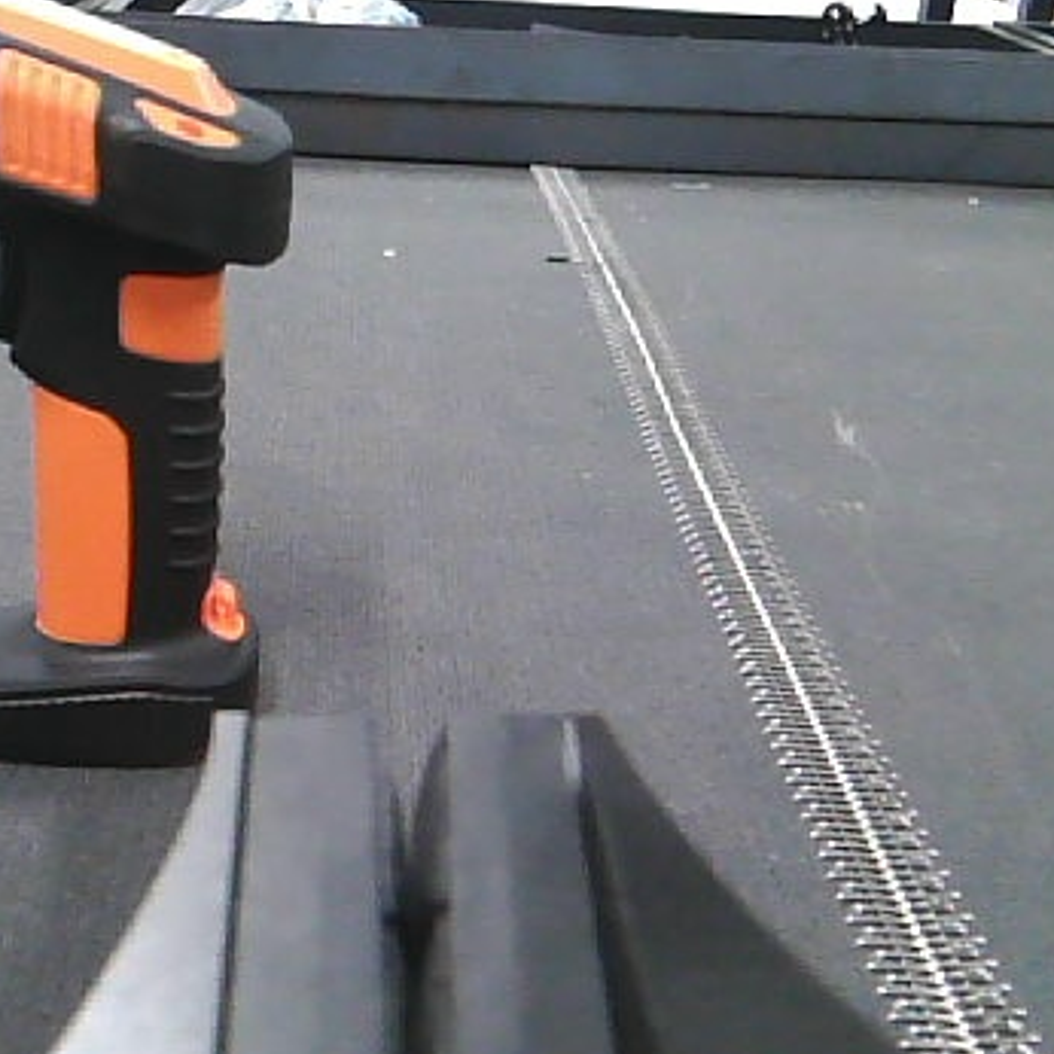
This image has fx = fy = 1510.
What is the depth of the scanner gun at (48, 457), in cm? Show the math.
Physical span ≈ 17.4 cm
Edges: (48, 1), (48, 763)
Apparent span = 763 - 1 = 762 px
Depth = focal length · physical span / apparent span = 1510 · 17.4 / 762 = 34.5 cm
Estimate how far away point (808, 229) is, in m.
0.850
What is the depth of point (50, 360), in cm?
33.3
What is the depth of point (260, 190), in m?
0.315
